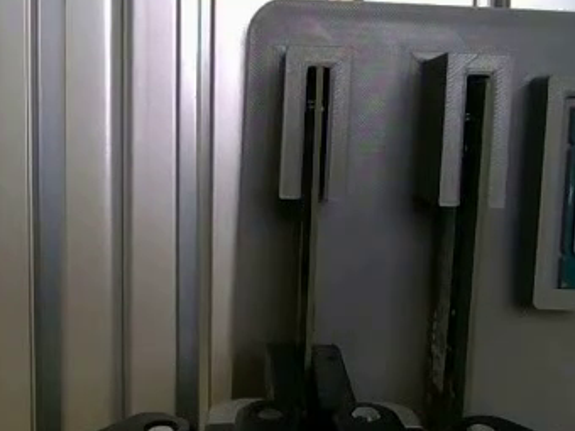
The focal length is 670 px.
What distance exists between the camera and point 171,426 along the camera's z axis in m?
0.105

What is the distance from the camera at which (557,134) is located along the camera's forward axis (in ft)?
0.537

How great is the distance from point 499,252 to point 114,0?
0.400 feet

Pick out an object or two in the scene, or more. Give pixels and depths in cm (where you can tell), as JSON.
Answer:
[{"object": "grey holder", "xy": [388, 132], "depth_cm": 17.3}, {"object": "ram", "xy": [305, 220]}]

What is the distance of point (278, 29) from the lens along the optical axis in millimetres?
170

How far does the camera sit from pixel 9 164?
0.176 metres

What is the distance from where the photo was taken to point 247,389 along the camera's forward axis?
0.181 m

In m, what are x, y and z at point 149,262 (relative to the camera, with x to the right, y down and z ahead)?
(-0.038, 0.013, 0.181)

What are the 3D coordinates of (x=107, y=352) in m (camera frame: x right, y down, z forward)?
(-0.050, 0.037, 0.183)

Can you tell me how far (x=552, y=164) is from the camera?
0.165 metres

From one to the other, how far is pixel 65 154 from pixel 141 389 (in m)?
0.068

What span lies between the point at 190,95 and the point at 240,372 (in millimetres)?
76

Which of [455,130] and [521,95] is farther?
[521,95]

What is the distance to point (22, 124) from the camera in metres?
0.175

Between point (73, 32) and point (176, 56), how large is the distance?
29 millimetres

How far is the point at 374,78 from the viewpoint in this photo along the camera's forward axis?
0.563 ft

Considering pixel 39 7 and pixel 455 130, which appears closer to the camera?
pixel 455 130
